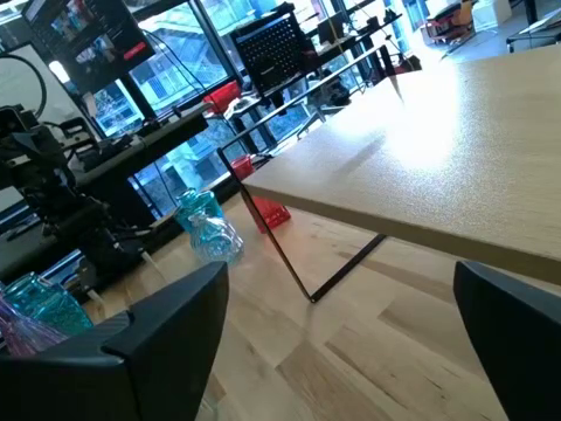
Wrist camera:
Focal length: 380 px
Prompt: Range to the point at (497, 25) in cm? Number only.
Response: 411.8

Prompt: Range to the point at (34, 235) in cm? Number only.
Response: 112.5

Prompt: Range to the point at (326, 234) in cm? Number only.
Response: 48.7

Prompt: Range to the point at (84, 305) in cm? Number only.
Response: 68.2

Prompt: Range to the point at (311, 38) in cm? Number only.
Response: 277.6

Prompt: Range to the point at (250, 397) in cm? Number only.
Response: 32.3

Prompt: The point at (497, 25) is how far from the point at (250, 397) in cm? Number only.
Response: 508.5

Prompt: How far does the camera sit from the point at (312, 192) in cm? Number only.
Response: 24.0

